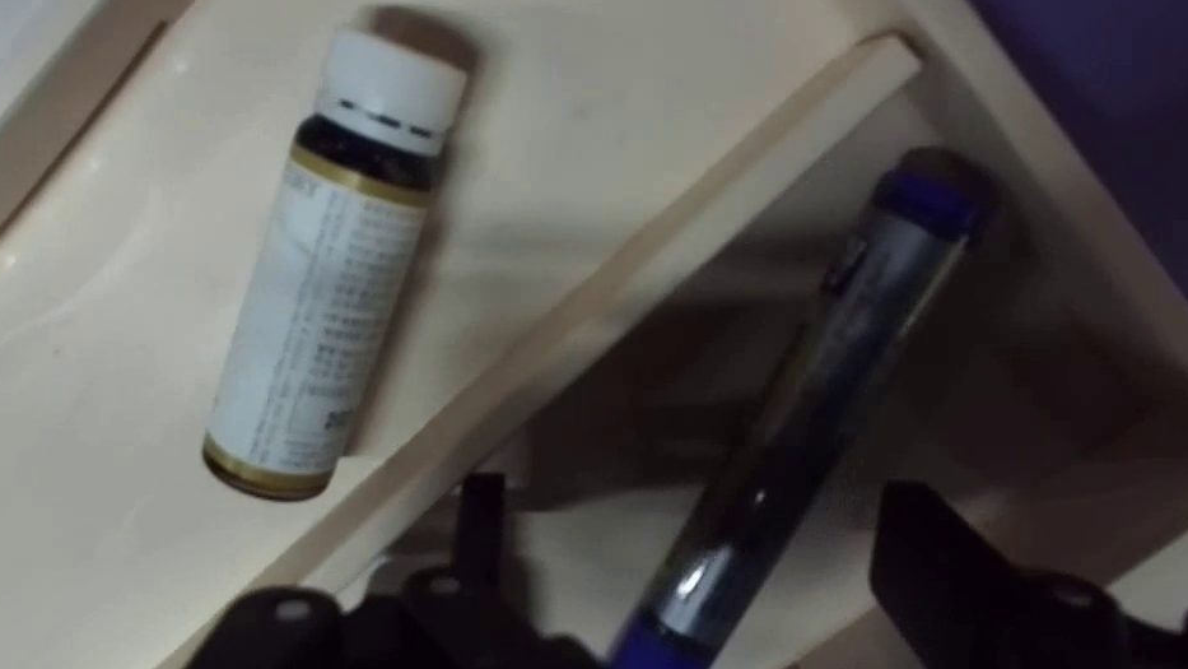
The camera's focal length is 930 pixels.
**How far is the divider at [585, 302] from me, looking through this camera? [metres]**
0.165

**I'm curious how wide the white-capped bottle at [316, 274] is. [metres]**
0.025

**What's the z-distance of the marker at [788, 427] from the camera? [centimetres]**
16.5

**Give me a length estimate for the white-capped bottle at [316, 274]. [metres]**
0.078

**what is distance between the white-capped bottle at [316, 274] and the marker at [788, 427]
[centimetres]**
8.5

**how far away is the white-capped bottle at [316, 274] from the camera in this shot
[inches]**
5.9

